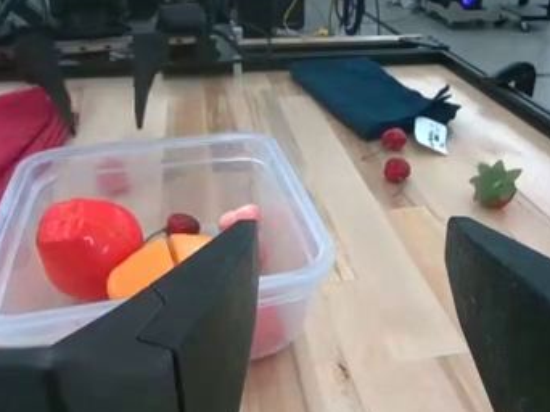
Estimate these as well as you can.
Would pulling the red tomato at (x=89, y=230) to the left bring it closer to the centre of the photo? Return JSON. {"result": "no"}
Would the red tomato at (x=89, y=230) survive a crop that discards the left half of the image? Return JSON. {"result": "no"}
